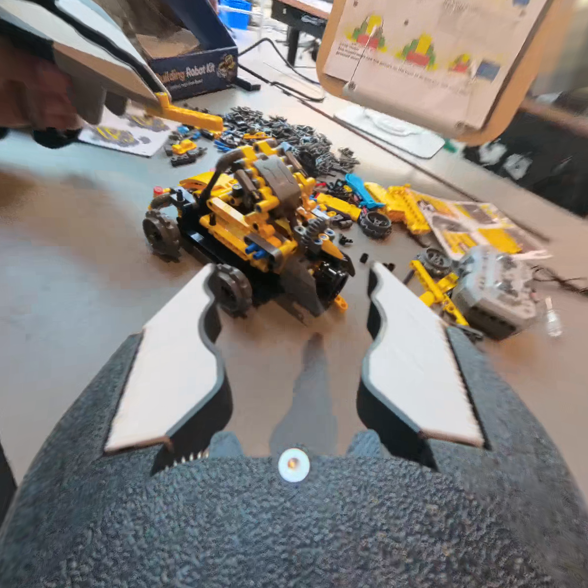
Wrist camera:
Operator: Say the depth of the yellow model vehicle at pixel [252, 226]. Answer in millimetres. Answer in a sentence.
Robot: The camera is separated from the yellow model vehicle at pixel [252, 226] by 190 millimetres.
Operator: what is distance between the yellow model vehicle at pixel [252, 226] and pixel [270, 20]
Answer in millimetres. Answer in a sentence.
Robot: The 3D distance between the yellow model vehicle at pixel [252, 226] and pixel [270, 20] comes to 5696 millimetres.
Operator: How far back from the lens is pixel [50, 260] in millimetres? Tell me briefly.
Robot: The range from the camera to pixel [50, 260] is 213 millimetres.
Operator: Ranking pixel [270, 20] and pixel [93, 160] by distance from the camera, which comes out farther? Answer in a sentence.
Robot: Between pixel [270, 20] and pixel [93, 160], the one lying at greater depth is pixel [270, 20].
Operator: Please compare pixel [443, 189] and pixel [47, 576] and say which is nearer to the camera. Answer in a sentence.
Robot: Of pixel [443, 189] and pixel [47, 576], nearest the camera position is pixel [47, 576].
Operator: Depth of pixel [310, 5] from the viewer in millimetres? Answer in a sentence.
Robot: As far as I can tell, pixel [310, 5] is 1647 millimetres from the camera.
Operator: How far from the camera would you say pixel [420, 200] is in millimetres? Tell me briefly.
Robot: Measured from the camera, pixel [420, 200] is 373 millimetres away.
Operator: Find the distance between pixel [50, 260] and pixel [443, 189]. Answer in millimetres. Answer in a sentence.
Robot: The vector from pixel [50, 260] to pixel [443, 189] has a length of 525 millimetres.
